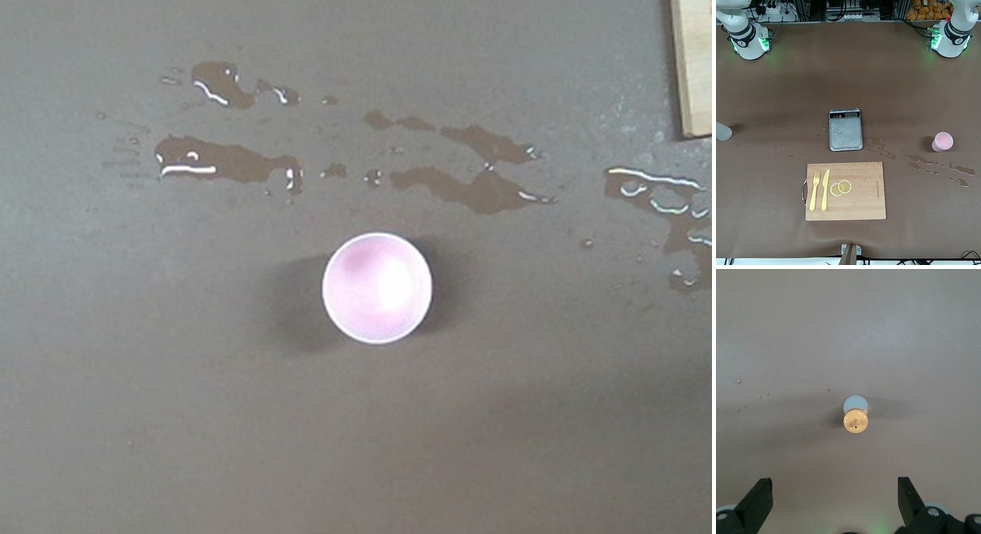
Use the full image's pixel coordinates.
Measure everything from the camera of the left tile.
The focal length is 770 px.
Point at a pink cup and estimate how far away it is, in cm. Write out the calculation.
Pixel: (378, 287)
Endpoints: (377, 234), (377, 345)
Span in the image = 345 - 234 = 111 px
Real span ≈ 8.4 cm
Depth = focal length * real span / span in the image = 770 * 8.4 / 111 = 58.3 cm
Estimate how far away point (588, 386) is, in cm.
63.5
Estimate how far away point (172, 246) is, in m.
0.614
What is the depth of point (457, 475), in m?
0.650
